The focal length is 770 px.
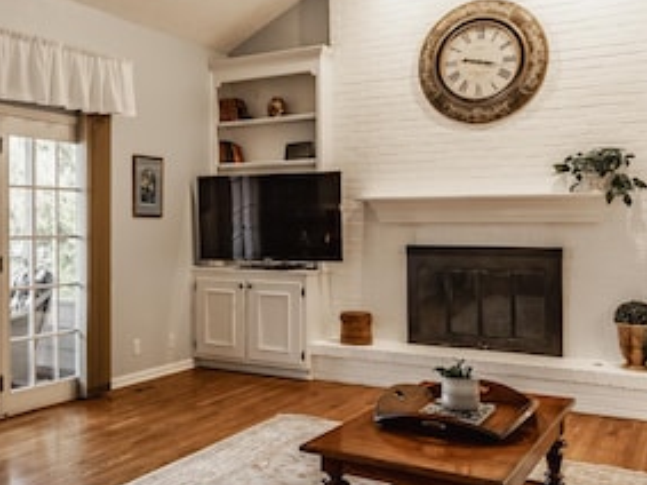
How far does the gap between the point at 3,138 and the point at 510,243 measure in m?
3.77

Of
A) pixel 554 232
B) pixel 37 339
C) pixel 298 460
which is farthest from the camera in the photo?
pixel 554 232

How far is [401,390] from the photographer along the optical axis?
358cm

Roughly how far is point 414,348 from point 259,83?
9.04ft

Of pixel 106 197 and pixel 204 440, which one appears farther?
pixel 106 197

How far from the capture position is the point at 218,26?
6643 millimetres

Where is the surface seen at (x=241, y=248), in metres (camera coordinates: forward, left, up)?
(6.51, 0.71, -0.05)

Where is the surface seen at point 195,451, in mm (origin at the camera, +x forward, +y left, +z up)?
(4210, 712, -1163)

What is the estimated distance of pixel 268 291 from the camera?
649 cm

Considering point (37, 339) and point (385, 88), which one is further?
point (385, 88)

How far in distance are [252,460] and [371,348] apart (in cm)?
235

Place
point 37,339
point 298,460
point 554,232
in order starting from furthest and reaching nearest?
point 554,232
point 37,339
point 298,460

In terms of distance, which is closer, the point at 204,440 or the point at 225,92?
the point at 204,440

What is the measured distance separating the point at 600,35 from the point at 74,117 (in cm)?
376

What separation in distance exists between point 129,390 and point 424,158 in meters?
2.95

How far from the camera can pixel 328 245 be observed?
630 centimetres

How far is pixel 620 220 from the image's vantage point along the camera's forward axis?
5881mm

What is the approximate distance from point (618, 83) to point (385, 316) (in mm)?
2381

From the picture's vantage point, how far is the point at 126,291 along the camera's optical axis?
593cm

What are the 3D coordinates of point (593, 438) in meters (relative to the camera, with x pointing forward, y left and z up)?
(4.97, -1.57, -1.17)

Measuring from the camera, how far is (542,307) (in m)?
6.05

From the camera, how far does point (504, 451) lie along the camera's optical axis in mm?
2809

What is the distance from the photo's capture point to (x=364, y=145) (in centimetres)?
660
